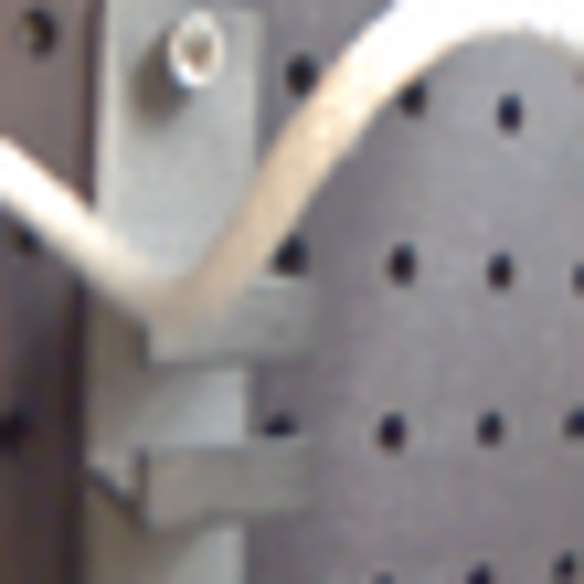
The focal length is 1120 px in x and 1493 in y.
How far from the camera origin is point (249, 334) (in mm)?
165

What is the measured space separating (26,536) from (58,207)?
42 mm

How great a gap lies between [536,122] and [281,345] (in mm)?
83

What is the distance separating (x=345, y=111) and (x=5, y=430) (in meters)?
0.092

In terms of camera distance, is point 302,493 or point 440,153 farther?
point 440,153

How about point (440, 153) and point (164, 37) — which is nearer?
point (164, 37)

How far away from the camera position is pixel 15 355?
0.576 feet

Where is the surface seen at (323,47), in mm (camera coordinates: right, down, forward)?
(6, -33, 199)

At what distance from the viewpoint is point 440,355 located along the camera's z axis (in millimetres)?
216

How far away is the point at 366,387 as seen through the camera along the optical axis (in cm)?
20.9

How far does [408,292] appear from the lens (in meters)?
0.212

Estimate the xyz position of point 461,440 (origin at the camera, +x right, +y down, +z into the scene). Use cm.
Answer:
(3.4, 2.2, 22.0)

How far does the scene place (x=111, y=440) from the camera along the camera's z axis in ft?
0.590

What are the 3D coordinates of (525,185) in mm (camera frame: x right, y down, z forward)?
(48, -16, 224)

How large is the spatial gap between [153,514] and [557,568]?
124 millimetres

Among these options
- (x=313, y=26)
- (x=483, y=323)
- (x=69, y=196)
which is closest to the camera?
(x=69, y=196)

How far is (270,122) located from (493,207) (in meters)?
0.052

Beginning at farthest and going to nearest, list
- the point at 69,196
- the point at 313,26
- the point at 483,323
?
the point at 483,323
the point at 313,26
the point at 69,196

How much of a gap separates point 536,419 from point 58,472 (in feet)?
0.335

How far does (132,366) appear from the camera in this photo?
0.180 meters

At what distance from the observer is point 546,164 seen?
226 millimetres

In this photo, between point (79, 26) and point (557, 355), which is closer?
point (79, 26)

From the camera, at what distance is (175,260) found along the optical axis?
18.4 cm
